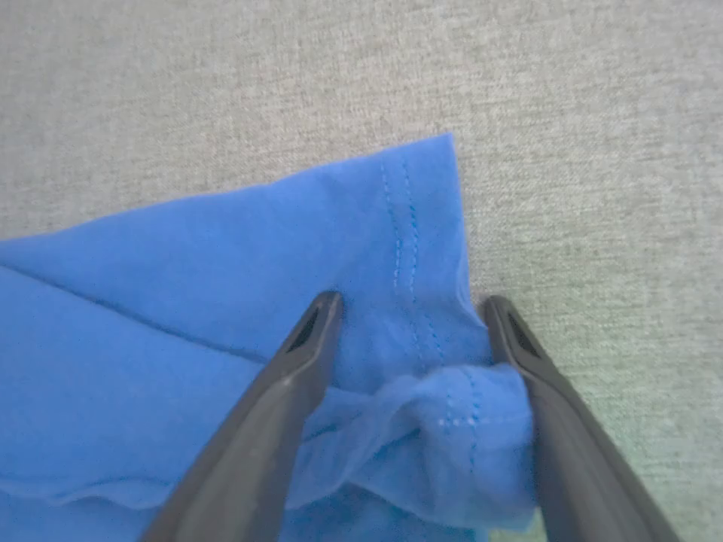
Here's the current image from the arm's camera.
Along the camera's viewing axis, the stitched hem seen at [412, 227] is 95 mm out.
Looking through the camera, the point at [14, 324] is about 119 mm away.
The point at [398, 138] lies at roughly 104 mm from the camera.
By my estimate, the point at [585, 352] is 86 mm from the camera.
Taking depth into account, the point at [585, 352] and the point at [604, 211] are 36 mm apart.
The estimated distance from the stitched hem seen at [412, 227] to the point at [398, 138] is 28 mm.
The point at [22, 114] lies at a distance from the point at [212, 68] of about 84 mm.
